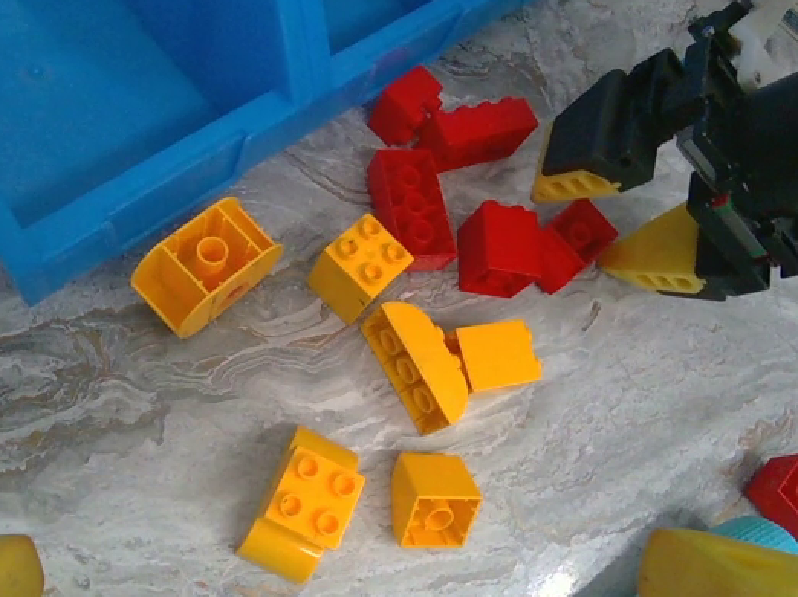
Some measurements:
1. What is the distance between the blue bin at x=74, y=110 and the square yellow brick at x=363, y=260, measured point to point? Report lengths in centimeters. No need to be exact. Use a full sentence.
The distance from the blue bin at x=74, y=110 to the square yellow brick at x=363, y=260 is 17 cm.
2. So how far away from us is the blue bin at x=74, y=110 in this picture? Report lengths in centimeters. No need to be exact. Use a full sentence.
The blue bin at x=74, y=110 lies at roughly 30 cm from the camera.
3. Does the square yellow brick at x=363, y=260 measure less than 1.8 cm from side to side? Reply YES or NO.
NO.
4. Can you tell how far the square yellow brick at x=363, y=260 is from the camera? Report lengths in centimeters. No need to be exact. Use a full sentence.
From the viewpoint of this photo, the square yellow brick at x=363, y=260 is 28 cm away.
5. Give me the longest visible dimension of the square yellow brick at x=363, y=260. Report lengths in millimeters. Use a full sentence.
The true length of the square yellow brick at x=363, y=260, not its pixel size, is 47 mm.
